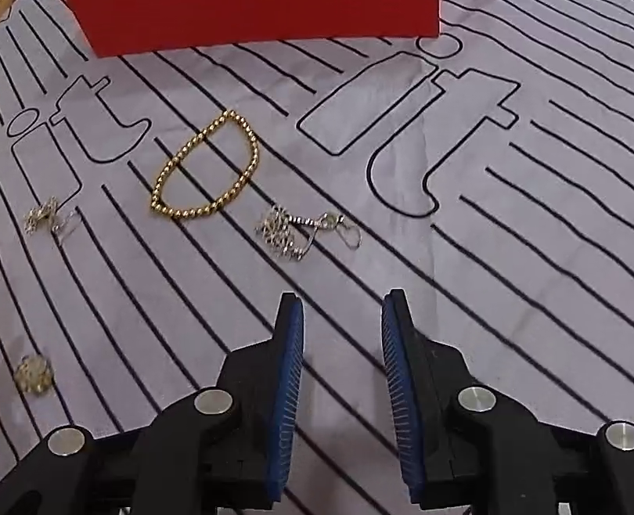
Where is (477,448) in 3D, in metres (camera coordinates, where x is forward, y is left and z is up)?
(0.074, -0.026, -0.033)

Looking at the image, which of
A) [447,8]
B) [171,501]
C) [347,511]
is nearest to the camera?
[171,501]

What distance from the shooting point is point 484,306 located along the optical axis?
0.572 feet

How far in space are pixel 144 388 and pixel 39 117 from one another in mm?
199

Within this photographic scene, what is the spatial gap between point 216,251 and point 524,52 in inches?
7.43

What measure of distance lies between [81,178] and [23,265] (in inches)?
2.26

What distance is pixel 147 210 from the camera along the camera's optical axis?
0.724 feet

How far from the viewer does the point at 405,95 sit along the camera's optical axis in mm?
224

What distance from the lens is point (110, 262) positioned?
0.693 ft

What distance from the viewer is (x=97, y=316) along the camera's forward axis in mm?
200

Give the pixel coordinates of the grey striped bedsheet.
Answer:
[612, 259]

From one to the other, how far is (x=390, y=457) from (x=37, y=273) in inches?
7.26

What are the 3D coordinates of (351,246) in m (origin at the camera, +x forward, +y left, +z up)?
(0.196, -0.014, 0.004)

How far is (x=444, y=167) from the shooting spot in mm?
204

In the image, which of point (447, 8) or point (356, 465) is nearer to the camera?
point (356, 465)

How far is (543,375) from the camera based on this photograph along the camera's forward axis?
158mm

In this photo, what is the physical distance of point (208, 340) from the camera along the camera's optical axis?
0.188 metres

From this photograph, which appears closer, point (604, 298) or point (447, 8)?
point (604, 298)
